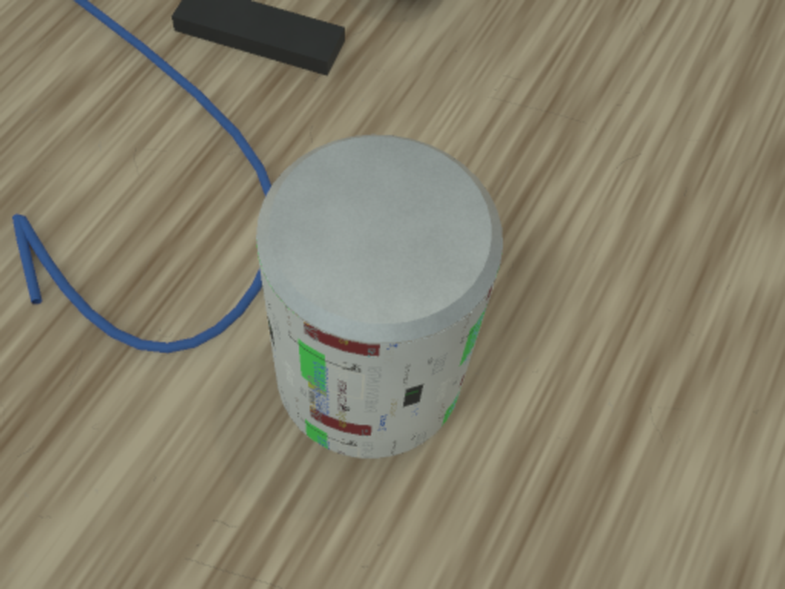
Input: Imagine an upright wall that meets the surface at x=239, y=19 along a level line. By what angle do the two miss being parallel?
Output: 90°
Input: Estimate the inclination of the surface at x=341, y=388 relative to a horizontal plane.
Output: 90°
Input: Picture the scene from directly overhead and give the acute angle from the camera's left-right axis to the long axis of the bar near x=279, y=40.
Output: 18°
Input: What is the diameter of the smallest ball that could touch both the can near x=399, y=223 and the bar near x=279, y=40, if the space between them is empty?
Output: 12.2 cm
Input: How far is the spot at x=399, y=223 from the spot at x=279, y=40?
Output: 20.4 cm
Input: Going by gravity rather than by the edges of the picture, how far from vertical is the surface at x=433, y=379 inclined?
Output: 0°
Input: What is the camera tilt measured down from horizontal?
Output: 61°
